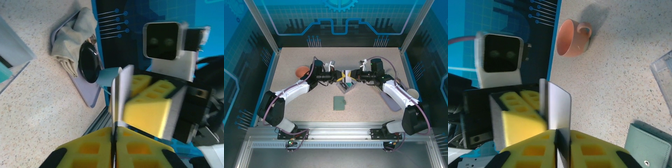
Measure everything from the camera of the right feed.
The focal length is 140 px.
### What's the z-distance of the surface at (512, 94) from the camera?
0.144 m

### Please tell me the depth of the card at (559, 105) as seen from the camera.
0.083 m

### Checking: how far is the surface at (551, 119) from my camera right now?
0.096 m

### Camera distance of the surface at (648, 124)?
0.258 m

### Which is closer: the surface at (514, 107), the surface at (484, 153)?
The surface at (514, 107)

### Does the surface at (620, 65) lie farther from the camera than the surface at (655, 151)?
Yes

